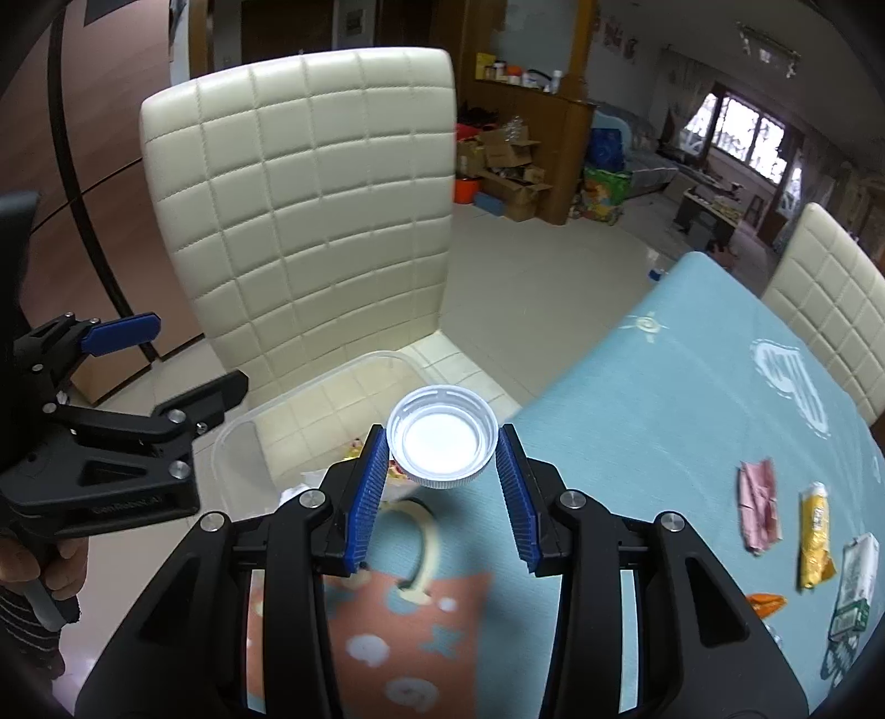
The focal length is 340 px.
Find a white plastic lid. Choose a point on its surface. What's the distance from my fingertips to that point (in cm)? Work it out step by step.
Where the fingertips would meet: at (444, 449), depth ~ 12.9 cm
White plastic lid: at (441, 428), depth ~ 12.9 cm
Ahead = object depth - fingertip depth = 12.9 - 12.9 = 0.0 cm
Right of the fingertips ~ -0.1 cm
Down from the fingertips ~ -0.8 cm
Straight-line distance = sqrt(ahead**2 + right**2 + down**2) = sqrt(0.0**2 + (-0.1)**2 + (-0.8)**2) = 0.8 cm
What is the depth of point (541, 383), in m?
1.166
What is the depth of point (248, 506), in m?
0.306
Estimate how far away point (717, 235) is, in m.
2.025
